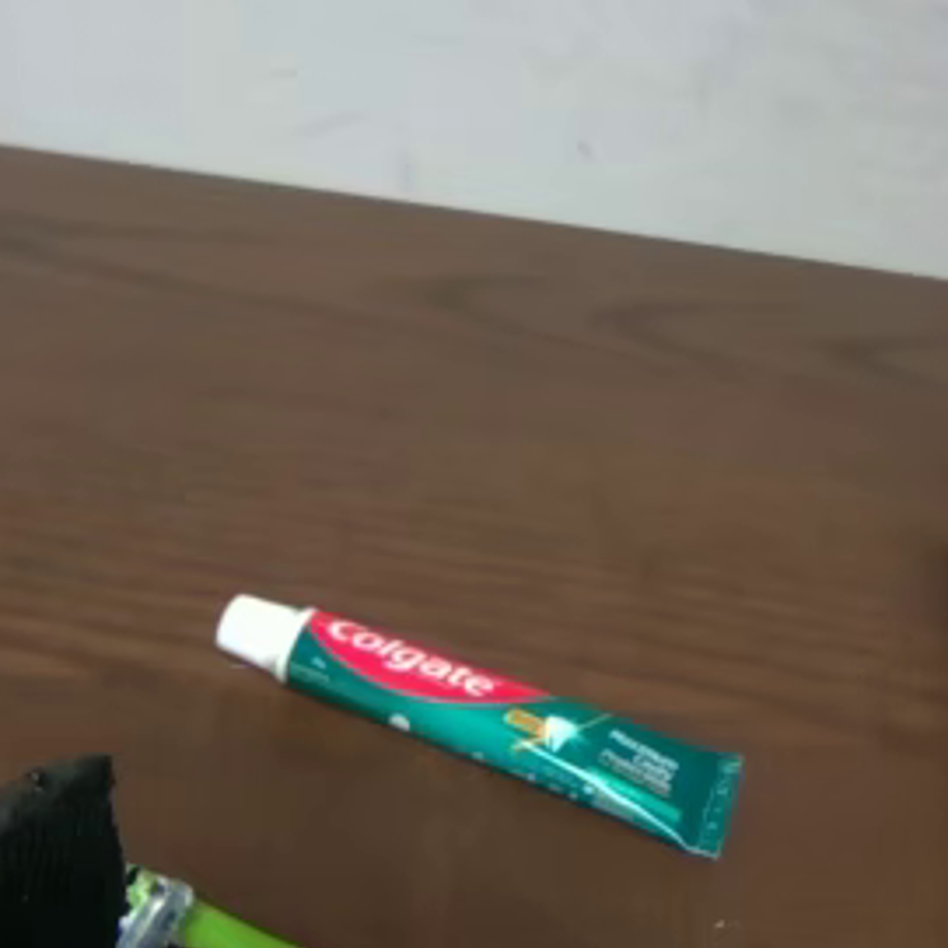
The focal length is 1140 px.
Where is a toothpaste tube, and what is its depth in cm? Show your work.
Pixel: (529, 732)
Endpoints: (217, 629), (729, 809)
Apparent span = sqrt((729 - 217)**2 + (809 - 629)**2) = 543 px
Actual span ~ 14.5 cm
Depth = focal length * actual span / apparent span = 1140 * 14.5 / 543 = 30.4 cm
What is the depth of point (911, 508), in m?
0.442
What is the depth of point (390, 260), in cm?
54.5
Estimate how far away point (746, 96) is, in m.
0.582
